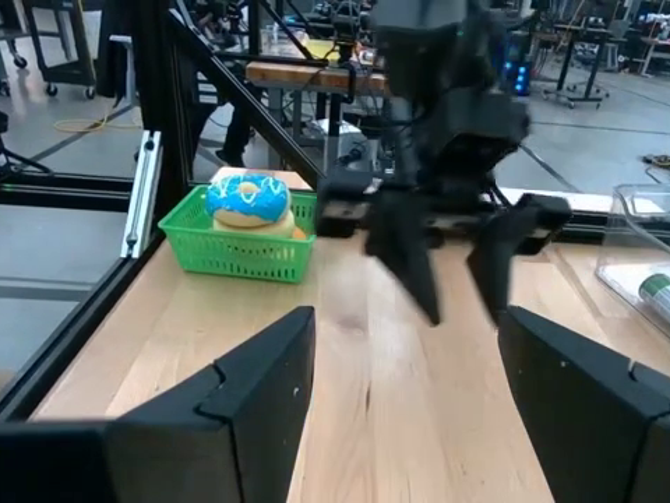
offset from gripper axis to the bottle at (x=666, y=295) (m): right 0.276, down 0.141
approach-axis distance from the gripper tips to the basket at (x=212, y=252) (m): 0.313
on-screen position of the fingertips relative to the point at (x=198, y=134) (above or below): below
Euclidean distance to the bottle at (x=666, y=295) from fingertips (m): 0.429
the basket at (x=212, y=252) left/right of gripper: left
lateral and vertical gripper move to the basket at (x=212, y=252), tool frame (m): left 0.164, down 0.103
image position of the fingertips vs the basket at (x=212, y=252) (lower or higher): lower
